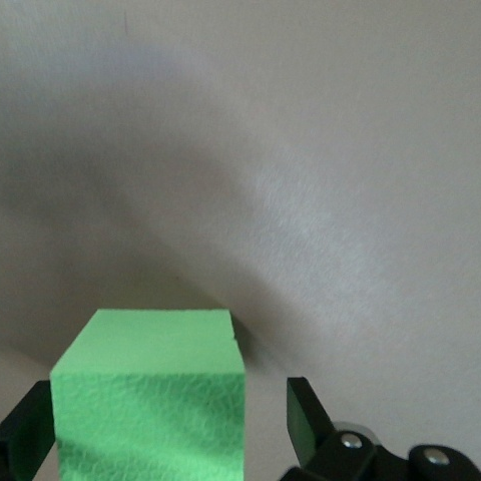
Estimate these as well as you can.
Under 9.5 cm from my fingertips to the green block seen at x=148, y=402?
yes
